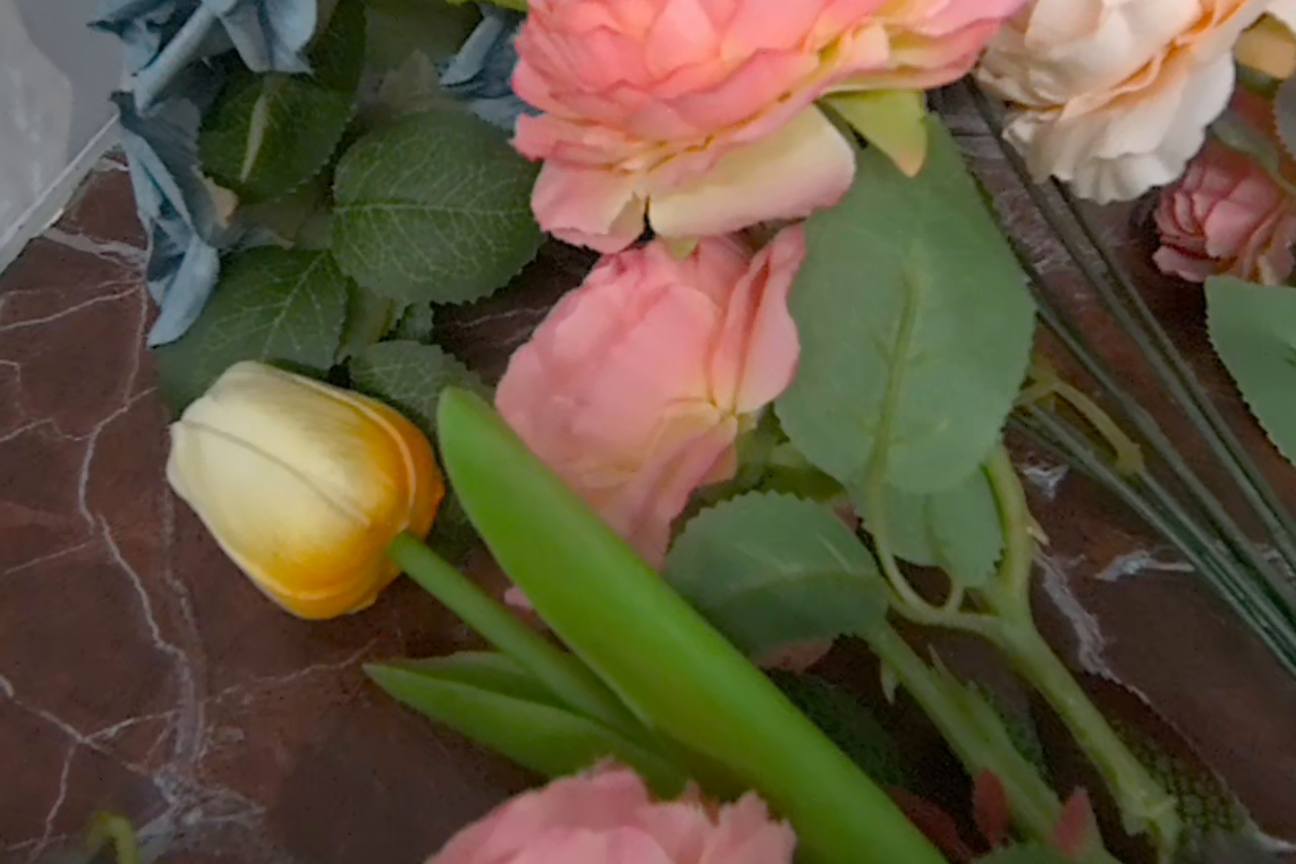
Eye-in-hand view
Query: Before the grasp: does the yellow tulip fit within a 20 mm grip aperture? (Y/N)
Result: N
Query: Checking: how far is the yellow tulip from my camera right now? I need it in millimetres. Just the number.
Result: 161
